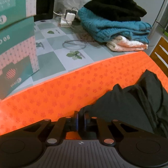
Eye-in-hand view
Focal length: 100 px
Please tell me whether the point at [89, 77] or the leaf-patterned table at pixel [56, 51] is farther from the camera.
the leaf-patterned table at pixel [56, 51]
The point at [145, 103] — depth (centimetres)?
23.1cm
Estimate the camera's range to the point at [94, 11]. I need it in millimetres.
331mm
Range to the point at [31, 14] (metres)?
0.124m
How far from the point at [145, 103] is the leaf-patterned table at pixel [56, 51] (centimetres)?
32.2cm
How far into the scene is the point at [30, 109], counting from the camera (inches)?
7.0in
